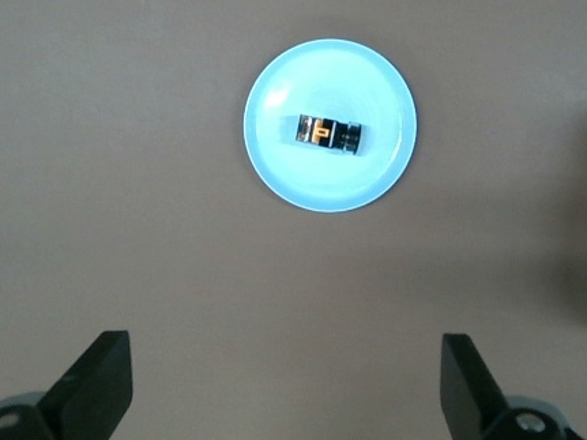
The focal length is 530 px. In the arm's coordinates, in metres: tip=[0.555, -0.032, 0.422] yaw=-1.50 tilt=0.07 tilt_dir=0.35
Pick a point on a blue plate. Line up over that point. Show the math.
Blue plate: at (339, 81)
Spot straight below the gripper: (317, 210)
Offset right in the picture: about 0.027 m
Offset up in the picture: about 0.140 m
Picture right, in the arm's axes = (cos(yaw), sin(yaw)) = (cos(-1.50), sin(-1.50)) = (0.071, -0.997)
Picture up, in the arm's axes = (-sin(yaw), cos(yaw)) = (0.997, 0.071)
Move = offset right * picture right + offset up * picture up = 0.027 * (0.071, -0.997) + 0.140 * (0.997, 0.071) = (0.141, -0.017) m
Goal = tip + move = (0.555, -0.032) + (0.141, -0.017) = (0.696, -0.049) m
Length of the move = sqrt(0.141^2 + (-0.017)^2) = 0.142 m
Lined up before the move (within 0.02 m)? 0.142 >= 0.02, so no
